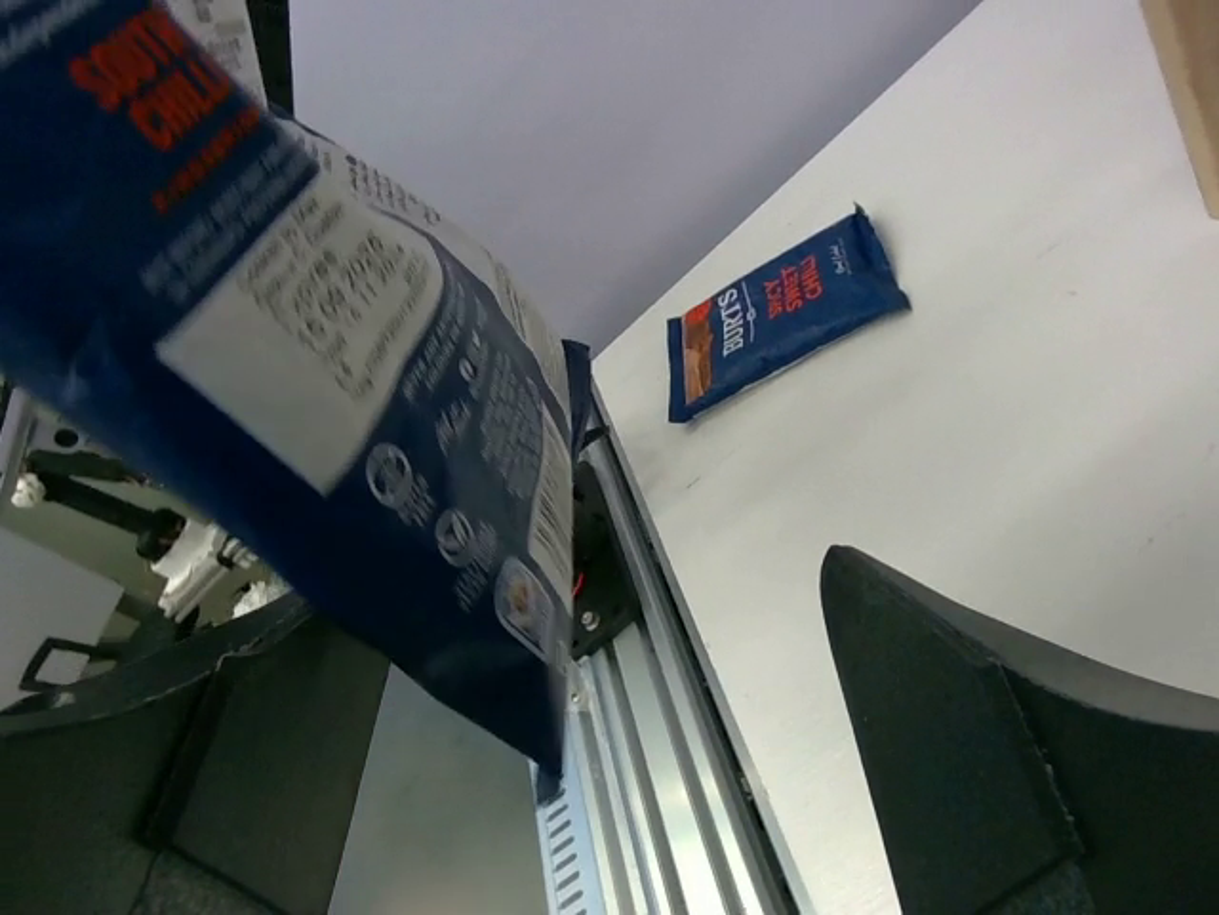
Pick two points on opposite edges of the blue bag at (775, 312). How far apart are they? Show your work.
Real size ≈ 19.2 cm
Edges: (669, 367), (884, 257)
Apparent size = √((884 - 669)² + (367 - 257)²) = 242 px
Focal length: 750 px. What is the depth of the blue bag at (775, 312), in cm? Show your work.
Depth = focal length · real size / apparent size = 750 · 19.2 / 242 = 59.5 cm
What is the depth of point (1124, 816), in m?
0.061
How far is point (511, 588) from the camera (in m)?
0.127
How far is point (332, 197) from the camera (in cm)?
10.8
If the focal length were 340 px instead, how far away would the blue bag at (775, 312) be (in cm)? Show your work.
Depth = focal length · real size / apparent size = 340 · 19.2 / 242 = 27.0 cm
